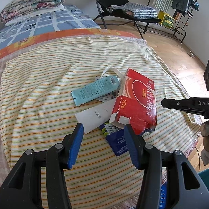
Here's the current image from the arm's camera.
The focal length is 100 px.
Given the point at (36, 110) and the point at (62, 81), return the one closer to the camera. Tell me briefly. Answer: It's the point at (36, 110).
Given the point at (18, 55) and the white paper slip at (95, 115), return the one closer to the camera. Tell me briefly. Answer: It's the white paper slip at (95, 115).
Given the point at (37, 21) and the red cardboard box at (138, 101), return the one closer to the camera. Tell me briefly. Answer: It's the red cardboard box at (138, 101).
